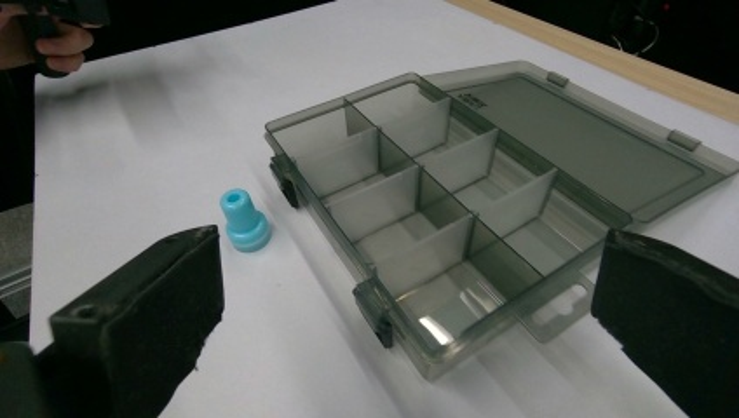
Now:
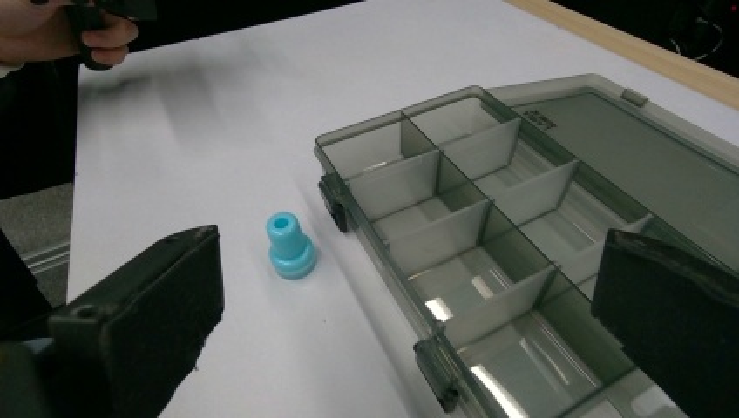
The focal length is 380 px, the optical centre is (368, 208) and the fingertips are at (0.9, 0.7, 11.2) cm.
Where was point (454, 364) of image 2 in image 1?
[385, 299]
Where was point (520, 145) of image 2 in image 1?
[453, 122]
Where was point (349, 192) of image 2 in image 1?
[296, 169]
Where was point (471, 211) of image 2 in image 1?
[404, 176]
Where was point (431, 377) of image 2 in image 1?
[368, 314]
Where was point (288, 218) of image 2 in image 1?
[240, 193]
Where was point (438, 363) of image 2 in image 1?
[372, 300]
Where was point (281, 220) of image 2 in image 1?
[233, 195]
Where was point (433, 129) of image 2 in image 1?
[375, 113]
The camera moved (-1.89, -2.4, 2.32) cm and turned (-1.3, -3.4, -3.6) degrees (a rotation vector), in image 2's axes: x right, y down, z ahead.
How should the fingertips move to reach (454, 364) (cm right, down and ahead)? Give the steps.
Match in image 1: (385, 299)
Lens distortion: small
Corrected for the turn = (385, 299) rotated by (1.3, 3.4, 3.6) degrees = (402, 292)
Disparity in y = 292 - 364 = -72 px
Pixels from centre = 292 - 208 = 84 px
Depth = (focal length * move down - pixels from centre * move ahead) / disparity = (380 * (-2.4) - 84 * 2.32) / (-72) = (-912 - 194.88) / (-72) = -1106.88 / (-72) = 15.4 cm
Right of the camera = (x - centre x) * depth / focal length = (454 - 368) * 15.4 / 380 = 3.5 cm
Down from the camera = (y - centre y) * depth / focal length = (364 - 208) * 15.4 / 380 = 6.3 cm
Offset = (right, down, depth) - fingertips = (3.5, 6.3, 15.4) - (0.9, 0.7, 11.2) = (2.6, 5.6, 4.2) cm
Between the fingers? no
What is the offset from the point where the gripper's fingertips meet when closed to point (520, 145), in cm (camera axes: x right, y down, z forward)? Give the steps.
Match in image 1: (453, 122)
Lens distortion: small
Corrected for the turn = (453, 122) rotated by (1.3, 3.4, 3.6) degrees = (483, 118)
Disparity in x = 483 - 520 = -37 px
Pixels from centre = 483 - 368 = 115 px
Depth = (focal length * move right - pixels from centre * move ahead) / disparity = (380 * (-1.89) - 115 * 2.32) / (-37) = (-718.2 - 266.8) / (-37) = -985 / (-37) = 26.6 cm
Right of the camera = (x - centre x) * depth / focal length = (520 - 368) * 26.6 / 380 = 10.6 cm
Down from the camera = (y - centre y) * depth / focal length = (145 - 208) * 26.6 / 380 = -4.4 cm
Offset = (right, down, depth) - fingertips = (10.6, -4.4, 26.6) - (0.9, 0.7, 11.2) = (9.7, -5.1, 15.4) cm
Between the fingers? no
